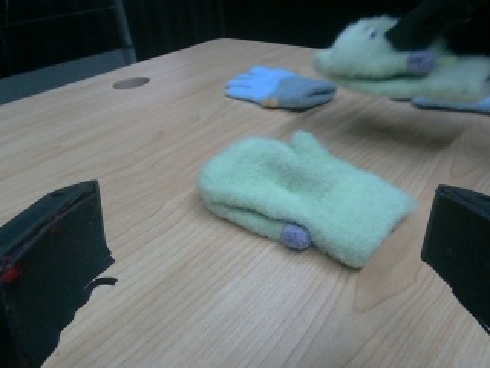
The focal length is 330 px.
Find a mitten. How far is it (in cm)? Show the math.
Position in the image: (276, 186)
Opposite edges: (220, 154), (387, 234)
Size in the image = √((387 - 220)² + (234 - 154)²) = 185 px
Physical size ≈ 10.5 cm
Depth = focal length · physical size / size in the image = 330 · 10.5 / 185 = 18.7 cm
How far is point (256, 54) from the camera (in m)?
0.510
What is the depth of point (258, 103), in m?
0.344
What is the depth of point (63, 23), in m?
1.144
